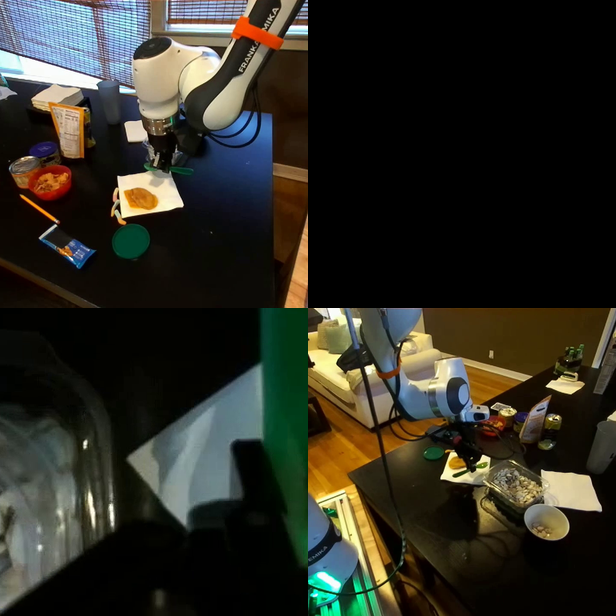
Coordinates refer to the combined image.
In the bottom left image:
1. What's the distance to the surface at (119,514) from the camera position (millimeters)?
241
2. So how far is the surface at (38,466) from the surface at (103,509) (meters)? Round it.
0.04
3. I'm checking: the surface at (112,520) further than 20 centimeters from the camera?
Yes.
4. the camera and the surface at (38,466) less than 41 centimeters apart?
Yes.
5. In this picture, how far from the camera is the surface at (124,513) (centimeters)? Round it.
24
